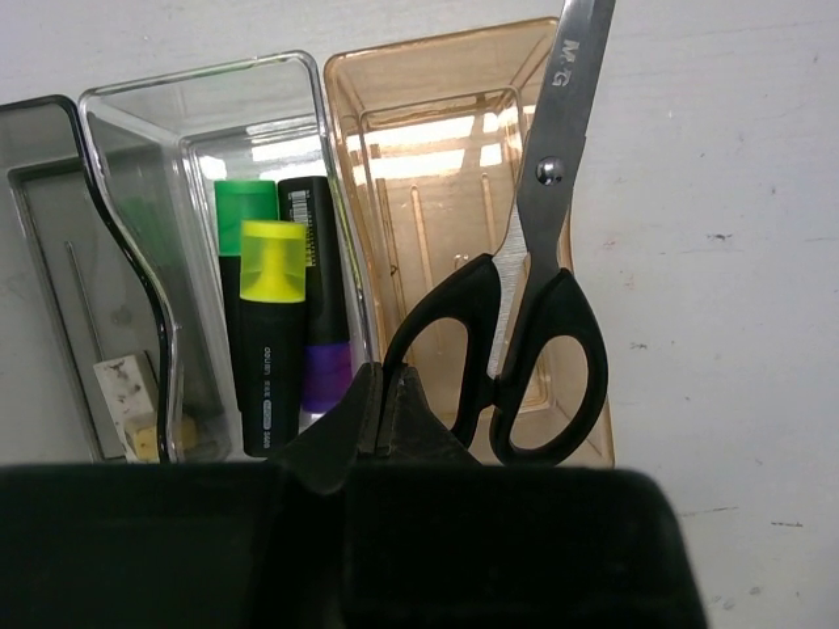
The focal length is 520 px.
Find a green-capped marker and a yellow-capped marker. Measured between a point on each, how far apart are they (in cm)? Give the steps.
Green-capped marker: pixel (243, 199), depth ~ 21.5 cm
Yellow-capped marker: pixel (272, 282), depth ~ 20.6 cm
Offset across the image ~ 3.8 cm
Depth offset = 21.5 - 20.6 = 0.9 cm
Distance = sqrt(offset across the image**2 + depth offset**2) = sqrt(3.8**2 + 0.9**2) = 3.9 cm
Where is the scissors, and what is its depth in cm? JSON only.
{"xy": [476, 295], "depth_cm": 14.0}
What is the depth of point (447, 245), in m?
0.238
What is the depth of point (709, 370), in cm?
24.7
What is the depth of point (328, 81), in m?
0.167
